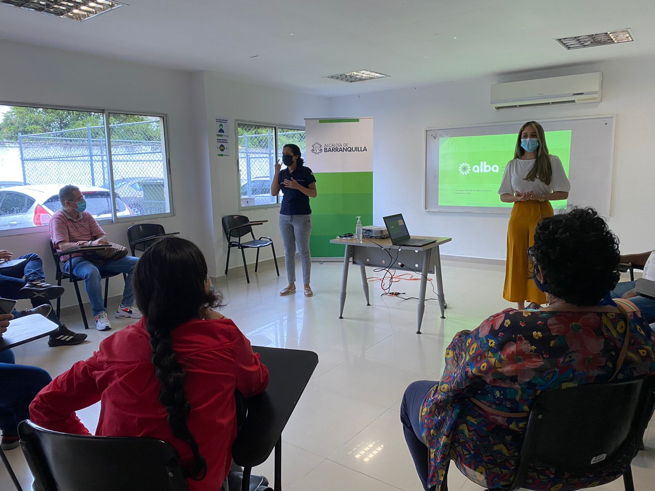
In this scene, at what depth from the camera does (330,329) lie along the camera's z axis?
12.9ft

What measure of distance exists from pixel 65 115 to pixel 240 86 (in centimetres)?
227

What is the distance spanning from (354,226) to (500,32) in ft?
10.2

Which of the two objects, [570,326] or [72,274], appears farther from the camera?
[72,274]

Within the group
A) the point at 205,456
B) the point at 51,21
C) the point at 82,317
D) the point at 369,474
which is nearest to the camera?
the point at 205,456

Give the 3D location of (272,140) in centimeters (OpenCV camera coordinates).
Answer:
(-81, -156, 673)

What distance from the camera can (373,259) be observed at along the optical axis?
3.96 meters

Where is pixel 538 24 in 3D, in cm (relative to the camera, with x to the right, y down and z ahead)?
(179, -187, 386)

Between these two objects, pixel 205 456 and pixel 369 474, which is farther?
pixel 369 474

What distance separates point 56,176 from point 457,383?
457 centimetres

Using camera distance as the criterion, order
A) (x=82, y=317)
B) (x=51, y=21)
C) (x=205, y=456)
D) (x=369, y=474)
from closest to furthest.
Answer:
(x=205, y=456) < (x=369, y=474) < (x=51, y=21) < (x=82, y=317)

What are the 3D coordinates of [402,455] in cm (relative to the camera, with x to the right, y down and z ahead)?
(36, 100, 217)

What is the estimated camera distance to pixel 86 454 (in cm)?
99

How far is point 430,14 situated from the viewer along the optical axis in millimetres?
3561

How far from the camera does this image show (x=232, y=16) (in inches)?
139

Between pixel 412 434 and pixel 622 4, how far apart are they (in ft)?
11.9

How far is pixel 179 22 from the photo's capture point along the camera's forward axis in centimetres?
363

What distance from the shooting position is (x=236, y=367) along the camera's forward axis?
1.20 metres

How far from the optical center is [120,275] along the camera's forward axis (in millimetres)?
5027

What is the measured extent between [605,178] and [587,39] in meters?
1.82

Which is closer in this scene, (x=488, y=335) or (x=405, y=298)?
(x=488, y=335)

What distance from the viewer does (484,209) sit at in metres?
6.41

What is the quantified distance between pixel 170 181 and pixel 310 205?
6.54 feet
